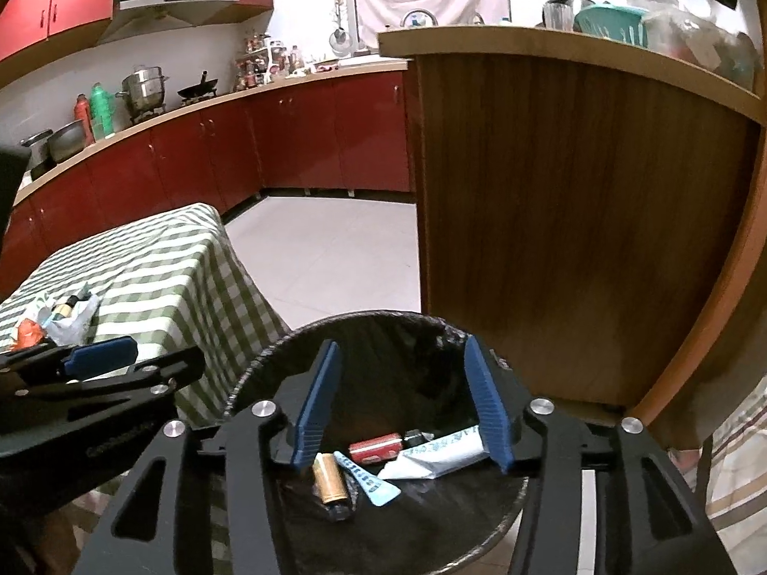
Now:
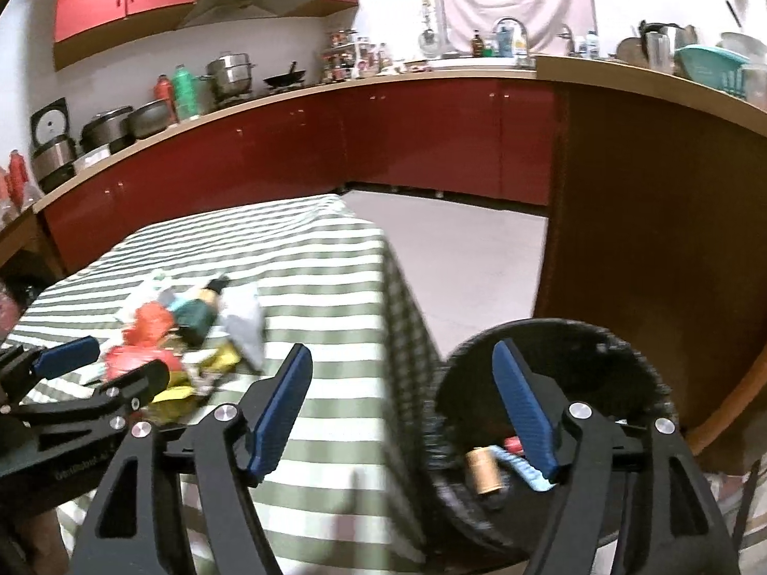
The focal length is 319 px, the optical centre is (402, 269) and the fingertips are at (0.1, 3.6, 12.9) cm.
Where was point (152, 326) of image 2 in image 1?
[26, 340]
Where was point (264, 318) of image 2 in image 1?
[91, 326]
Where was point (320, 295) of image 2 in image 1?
[138, 301]
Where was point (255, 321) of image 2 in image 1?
[78, 329]
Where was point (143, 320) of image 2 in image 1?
[21, 335]
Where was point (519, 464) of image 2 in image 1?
[358, 473]
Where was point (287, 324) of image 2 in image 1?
[106, 329]
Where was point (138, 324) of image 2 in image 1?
[18, 340]
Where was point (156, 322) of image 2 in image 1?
[28, 336]
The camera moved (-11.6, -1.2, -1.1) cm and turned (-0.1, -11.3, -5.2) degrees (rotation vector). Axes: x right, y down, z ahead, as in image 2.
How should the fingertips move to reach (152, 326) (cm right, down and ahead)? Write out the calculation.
In image 1: (26, 340)
Lens distortion: too large to triangulate
Depth ≈ 19.4 cm
Right of the camera ≈ -20.1 cm
Down from the camera ≈ 4.6 cm
Offset = (right, down, depth) - fingertips = (-20.1, 4.6, 19.4) - (0.1, 3.6, 12.9) = (-20.2, 1.0, 6.5) cm
Between the fingers? no
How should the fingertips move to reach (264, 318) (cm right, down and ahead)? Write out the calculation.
In image 1: (91, 326)
Lens distortion: too large to triangulate
Depth ≈ 22.7 cm
Right of the camera ≈ -10.6 cm
Down from the camera ≈ 3.8 cm
Offset = (right, down, depth) - fingertips = (-10.6, 3.8, 22.7) - (0.1, 3.6, 12.9) = (-10.7, 0.2, 9.8) cm
Between the fingers? no
